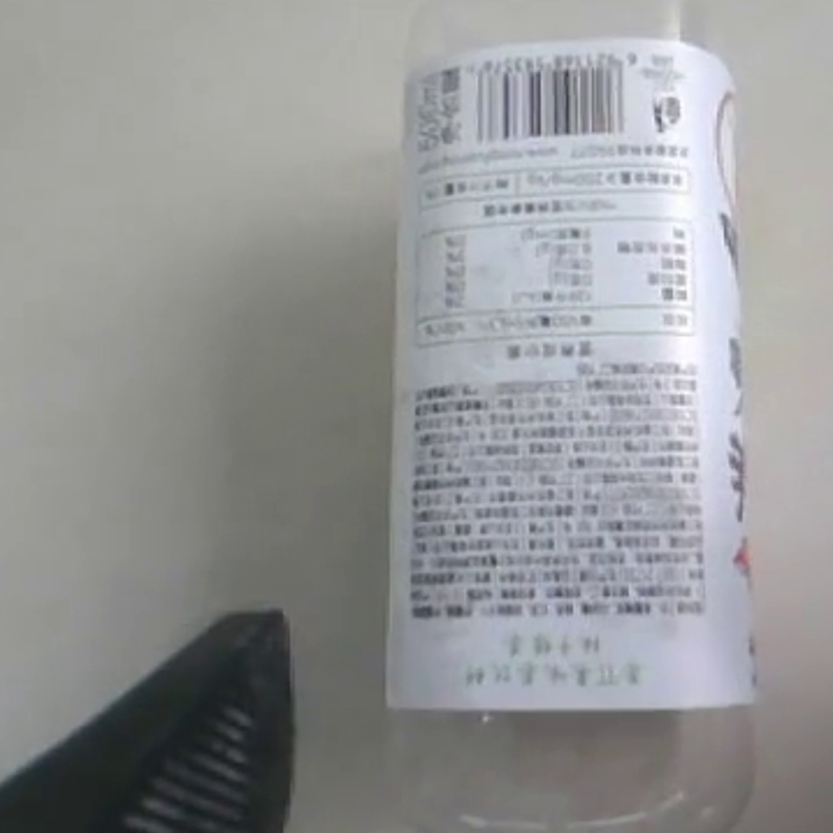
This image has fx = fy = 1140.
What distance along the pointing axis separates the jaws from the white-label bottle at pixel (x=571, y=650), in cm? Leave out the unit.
5.0
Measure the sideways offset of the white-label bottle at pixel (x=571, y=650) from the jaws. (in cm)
0.2 to the left
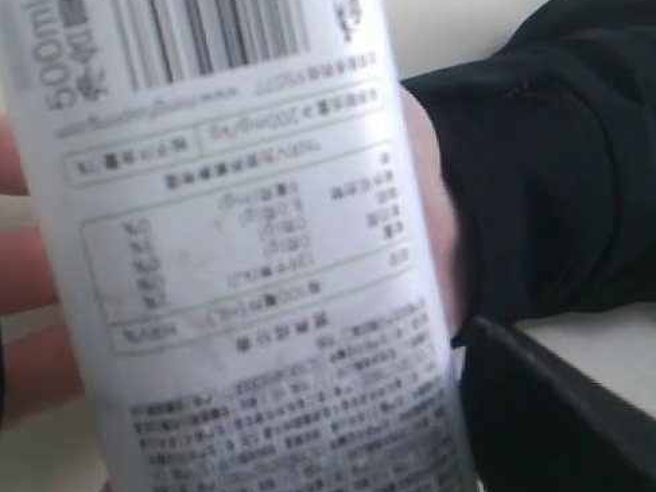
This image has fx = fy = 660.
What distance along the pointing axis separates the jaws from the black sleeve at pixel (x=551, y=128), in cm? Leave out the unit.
9.1
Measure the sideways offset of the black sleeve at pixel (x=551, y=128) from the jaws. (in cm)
9.3 to the right
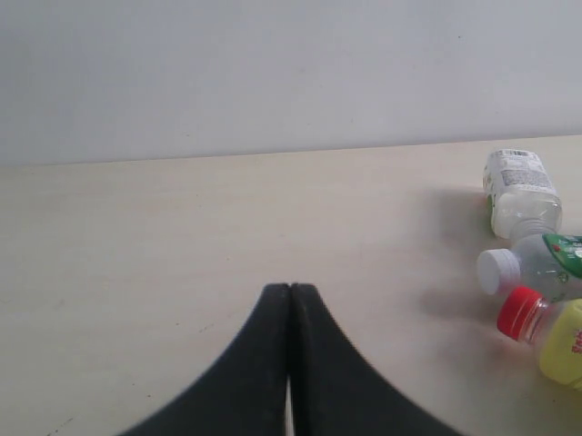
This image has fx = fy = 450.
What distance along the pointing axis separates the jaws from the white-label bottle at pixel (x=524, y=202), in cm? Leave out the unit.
33.4
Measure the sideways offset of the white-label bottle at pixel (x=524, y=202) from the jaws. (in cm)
24.1 to the right
